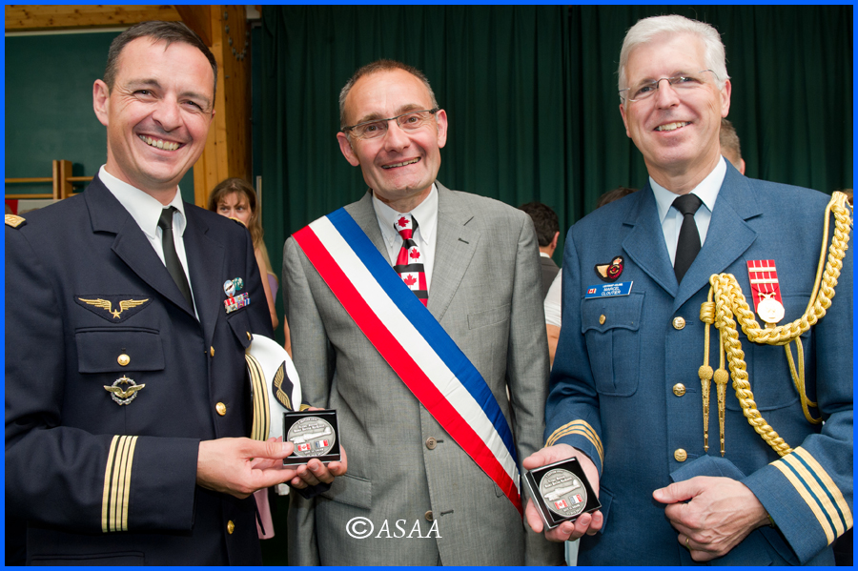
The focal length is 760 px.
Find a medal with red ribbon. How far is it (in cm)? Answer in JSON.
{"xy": [766, 290], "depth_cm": 97.9}
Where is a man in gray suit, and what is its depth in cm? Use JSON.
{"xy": [378, 357], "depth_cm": 118.8}
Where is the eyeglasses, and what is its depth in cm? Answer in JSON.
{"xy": [673, 82], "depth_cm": 103.3}
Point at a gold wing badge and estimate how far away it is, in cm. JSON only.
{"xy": [110, 306], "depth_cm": 98.0}
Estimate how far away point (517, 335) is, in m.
1.22
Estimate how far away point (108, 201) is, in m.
1.04
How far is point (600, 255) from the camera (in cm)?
112.6
